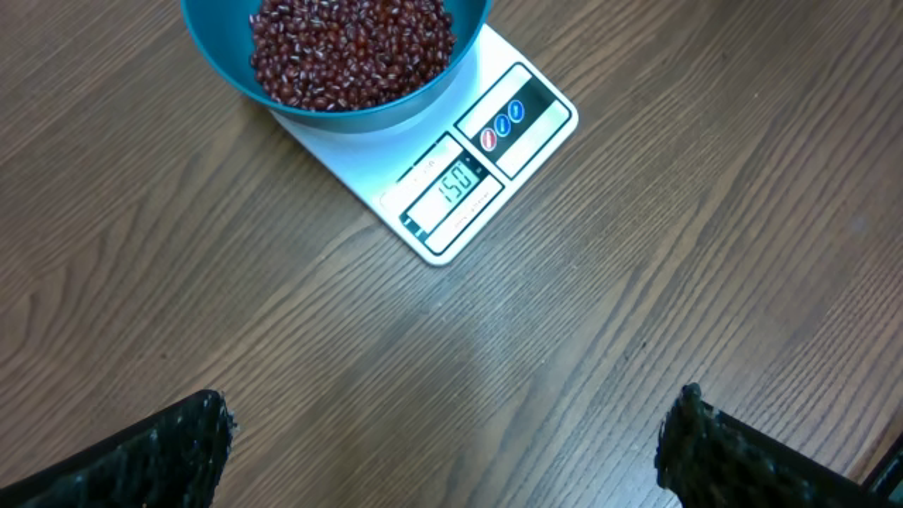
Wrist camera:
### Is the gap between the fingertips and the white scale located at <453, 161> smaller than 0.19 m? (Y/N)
N

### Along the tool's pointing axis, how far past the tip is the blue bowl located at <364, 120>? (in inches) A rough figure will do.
7 in

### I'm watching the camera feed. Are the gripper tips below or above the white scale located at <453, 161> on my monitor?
below

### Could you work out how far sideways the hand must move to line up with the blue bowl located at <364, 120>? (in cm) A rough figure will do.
5 cm left

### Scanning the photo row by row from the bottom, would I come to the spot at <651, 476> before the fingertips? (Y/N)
Y

